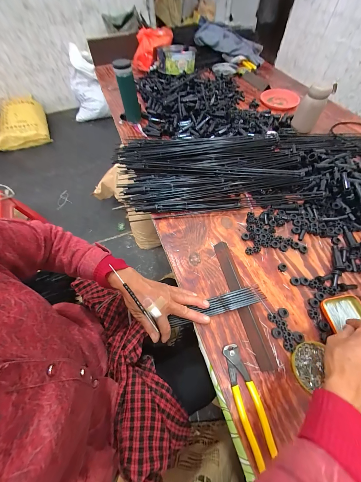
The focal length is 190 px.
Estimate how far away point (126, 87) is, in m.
0.653
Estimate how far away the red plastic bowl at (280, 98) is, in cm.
82.5
